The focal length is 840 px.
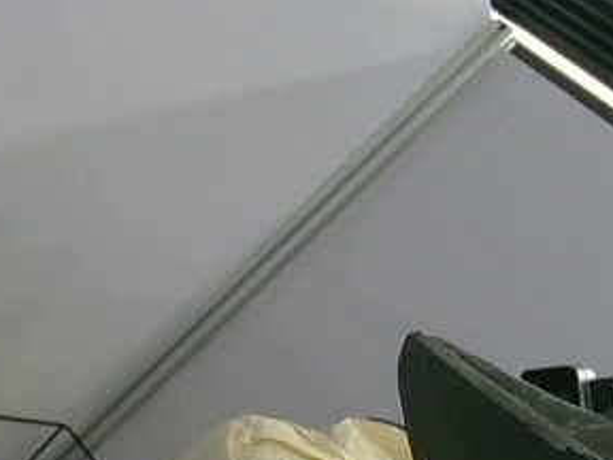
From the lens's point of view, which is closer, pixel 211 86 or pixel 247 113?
pixel 211 86

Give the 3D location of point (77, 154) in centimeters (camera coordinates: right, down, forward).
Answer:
(-19.1, -6.3, 68.0)

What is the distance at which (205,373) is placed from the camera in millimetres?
1015

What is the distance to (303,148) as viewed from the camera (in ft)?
3.070

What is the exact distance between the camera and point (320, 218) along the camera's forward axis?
102.6 cm

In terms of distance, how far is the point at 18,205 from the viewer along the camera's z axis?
2.196 ft

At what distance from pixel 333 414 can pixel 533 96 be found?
433 millimetres

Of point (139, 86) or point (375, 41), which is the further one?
point (375, 41)

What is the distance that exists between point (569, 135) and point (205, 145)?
43.8cm

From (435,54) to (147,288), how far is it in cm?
42.5

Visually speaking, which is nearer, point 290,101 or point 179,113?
point 179,113

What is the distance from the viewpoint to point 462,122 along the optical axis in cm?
103.0

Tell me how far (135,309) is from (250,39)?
0.338m

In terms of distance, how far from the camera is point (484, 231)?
992 mm

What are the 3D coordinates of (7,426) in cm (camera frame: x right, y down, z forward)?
(-33.2, 21.9, 89.0)

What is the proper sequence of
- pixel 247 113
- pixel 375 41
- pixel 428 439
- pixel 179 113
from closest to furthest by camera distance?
pixel 428 439 → pixel 179 113 → pixel 247 113 → pixel 375 41

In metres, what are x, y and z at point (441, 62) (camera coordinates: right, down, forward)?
(0.156, -0.197, 1.025)

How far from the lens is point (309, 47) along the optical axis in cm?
81.3

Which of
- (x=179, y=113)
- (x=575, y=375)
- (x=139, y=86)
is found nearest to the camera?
(x=575, y=375)

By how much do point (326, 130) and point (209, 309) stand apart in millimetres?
262

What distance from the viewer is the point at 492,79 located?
1033 millimetres

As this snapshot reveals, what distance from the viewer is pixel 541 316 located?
37.38 inches

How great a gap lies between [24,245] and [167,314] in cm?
28.8
